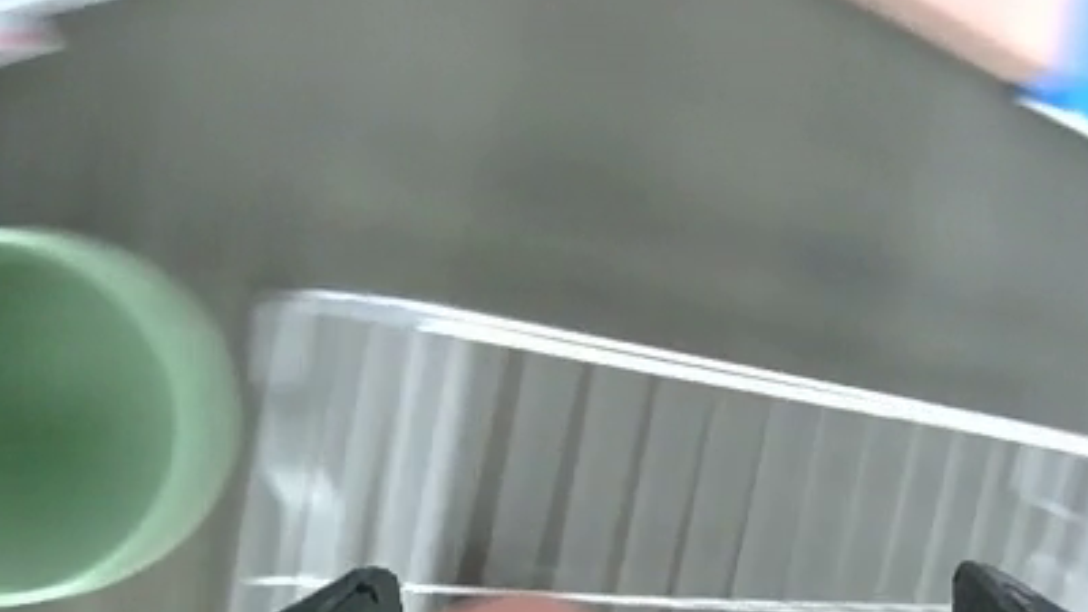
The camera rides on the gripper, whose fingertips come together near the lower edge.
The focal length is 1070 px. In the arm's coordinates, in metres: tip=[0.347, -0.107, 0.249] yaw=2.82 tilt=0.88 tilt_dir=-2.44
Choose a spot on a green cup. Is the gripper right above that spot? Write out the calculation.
Green cup: pixel (12, 398)
Spot straight below the gripper: (295, 421)
Error right in the image ≈ -0.079 m
Error up in the image ≈ 0.013 m
Image right, in the arm's axes = (cos(yaw), sin(yaw)) = (cos(2.82), sin(2.82)) = (-0.949, 0.316)
Image up, in the arm's axes = (-sin(yaw), cos(yaw)) = (-0.316, -0.949)
Move = error right × image right + error up × image up = -0.079 × (-0.949, 0.316) + 0.013 × (-0.316, -0.949) = (0.071, -0.037) m
Goal = tip + move = (0.347, -0.107) + (0.071, -0.037) = (0.418, -0.144) m
Distance to move = √(0.071² + (-0.037)²) = 0.080 m
Lined up (within 0.02 m)? 0.080 ≥ 0.02, so no
